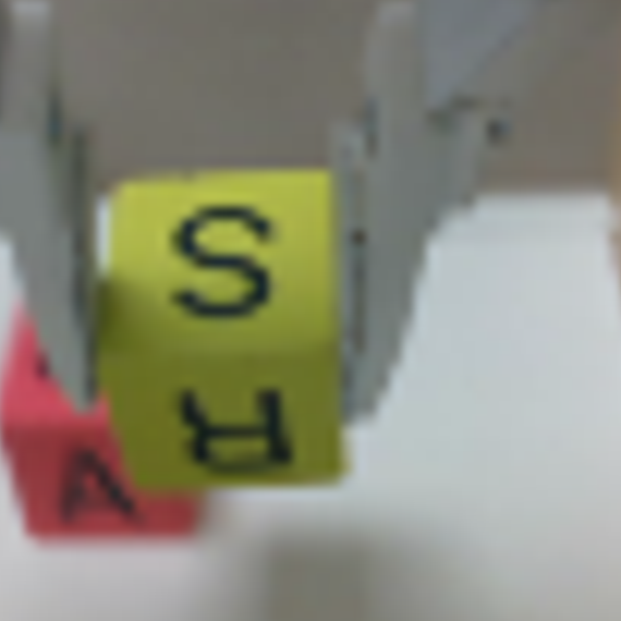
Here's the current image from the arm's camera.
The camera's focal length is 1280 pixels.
[request] Could you estimate how far point x=480, y=468 is from the camera? Give it in inches. Round it.
[reply] About 11 in
[request] depth check: point x=493, y=237 vs point x=225, y=30, which is farther
[reply] Point x=225, y=30
[request] From where this photo was taken, how far away is point x=213, y=602? Give it in inches. Round it.
[reply] About 10 in
